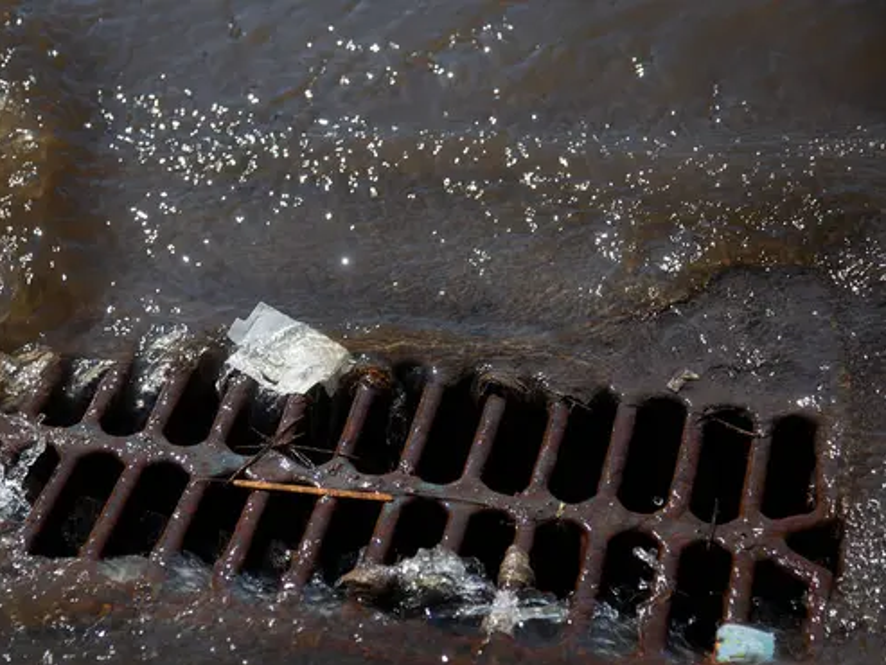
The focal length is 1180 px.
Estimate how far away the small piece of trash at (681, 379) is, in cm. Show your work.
Endpoints: (667, 388), (695, 372)
Actual size ≈ 6.7 cm
Size in pixels = √((695 − 667)² + (388 − 372)²) = 32 px
Depth = focal length × actual size / size in pixels = 1180 × 6.7 / 32 = 247.1 cm
